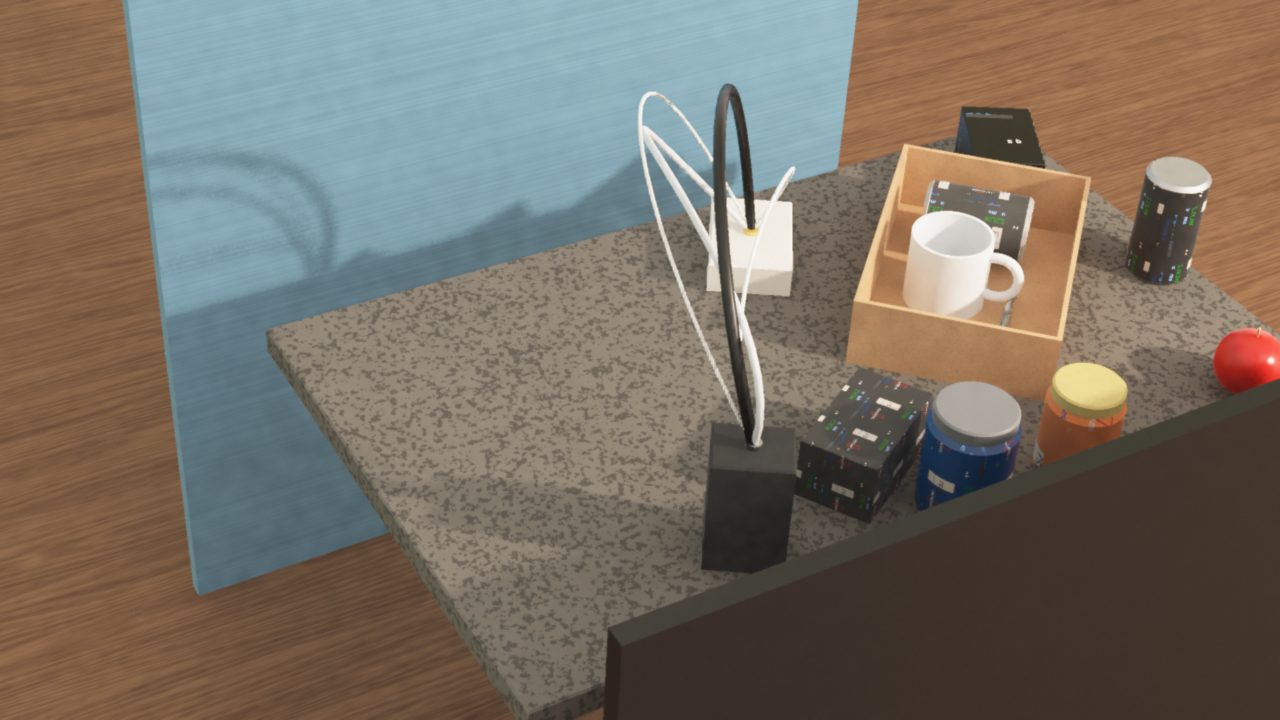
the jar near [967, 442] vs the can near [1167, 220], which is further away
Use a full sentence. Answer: Of the two, the jar near [967, 442] and the can near [1167, 220], the farther is the can.
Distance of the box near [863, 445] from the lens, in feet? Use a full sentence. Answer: The box near [863, 445] has a depth from the camera of 6.0 ft.
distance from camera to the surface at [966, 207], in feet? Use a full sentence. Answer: The camera sees the surface at [966, 207] at a depth of 7.0 ft.
